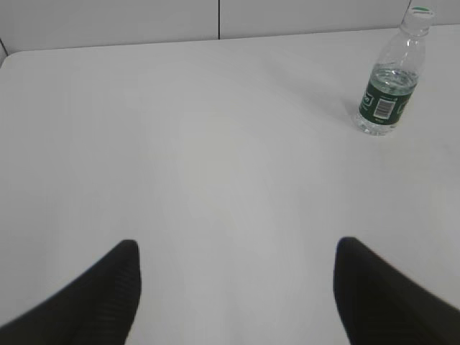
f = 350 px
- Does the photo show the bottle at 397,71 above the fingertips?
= yes
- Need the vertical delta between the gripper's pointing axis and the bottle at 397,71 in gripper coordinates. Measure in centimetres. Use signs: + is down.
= -1.8
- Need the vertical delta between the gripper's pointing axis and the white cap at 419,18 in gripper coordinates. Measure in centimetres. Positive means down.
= -8.2
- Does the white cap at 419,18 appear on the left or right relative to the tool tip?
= right
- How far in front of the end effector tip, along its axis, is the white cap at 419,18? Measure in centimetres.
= 35.5
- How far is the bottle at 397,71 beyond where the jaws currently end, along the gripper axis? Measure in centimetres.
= 37.3
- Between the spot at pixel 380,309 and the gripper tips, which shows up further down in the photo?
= the spot at pixel 380,309
